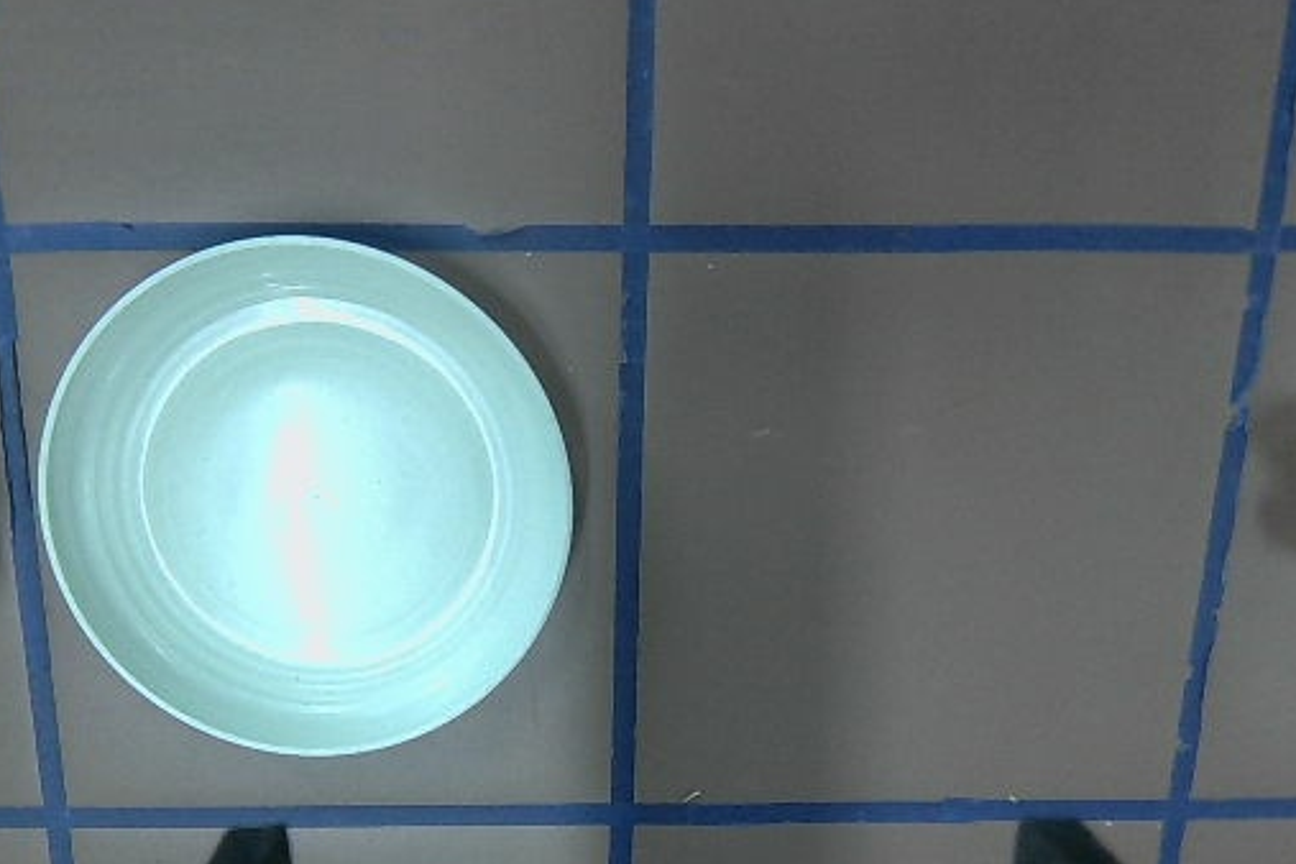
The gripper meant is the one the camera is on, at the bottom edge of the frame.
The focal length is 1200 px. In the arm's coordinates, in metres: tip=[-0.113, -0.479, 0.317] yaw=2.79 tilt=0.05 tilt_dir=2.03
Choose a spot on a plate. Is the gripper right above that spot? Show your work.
Plate: at (308, 484)
Spot straight below the gripper: (582, 460)
Error right in the picture: about -0.107 m
Error up in the picture: about -0.006 m
Picture right, in the arm's axes = (cos(yaw), sin(yaw)) = (cos(2.79), sin(2.79)) = (-0.939, 0.344)
Picture up, in the arm's axes = (-sin(yaw), cos(yaw)) = (-0.344, -0.939)
Move = error right * picture right + error up * picture up = -0.107 * (-0.939, 0.344) + (-0.006) * (-0.344, -0.939) = (0.103, -0.031) m
Goal = tip + move = (-0.113, -0.479) + (0.103, -0.031) = (-0.010, -0.510) m
Distance to move = sqrt(0.103^2 + (-0.031)^2) = 0.108 m
Lined up (within 0.02 m)? 0.108 >= 0.02, so no
